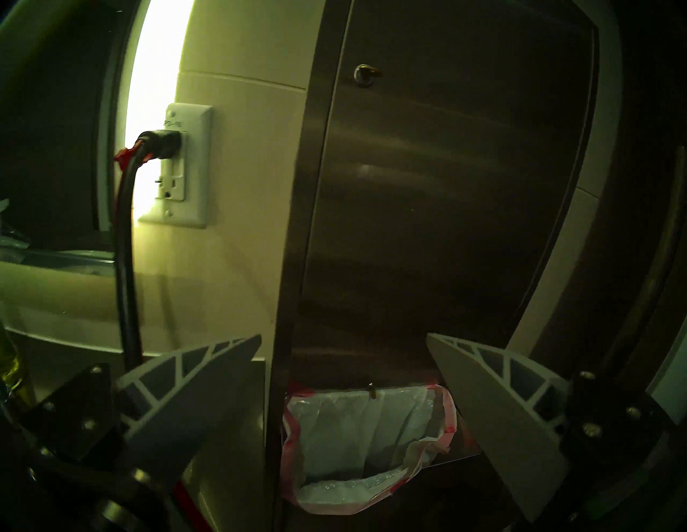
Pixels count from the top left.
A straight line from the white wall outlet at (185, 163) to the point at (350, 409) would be 538mm long.
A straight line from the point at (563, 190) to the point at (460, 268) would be 215mm long.
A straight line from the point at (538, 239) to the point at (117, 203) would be 515mm long.
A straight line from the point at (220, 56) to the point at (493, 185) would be 345mm long.
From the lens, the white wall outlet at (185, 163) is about 234mm away.
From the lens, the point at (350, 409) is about 543mm away.
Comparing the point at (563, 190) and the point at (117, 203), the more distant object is the point at (563, 190).
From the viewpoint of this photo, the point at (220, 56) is 208mm away.
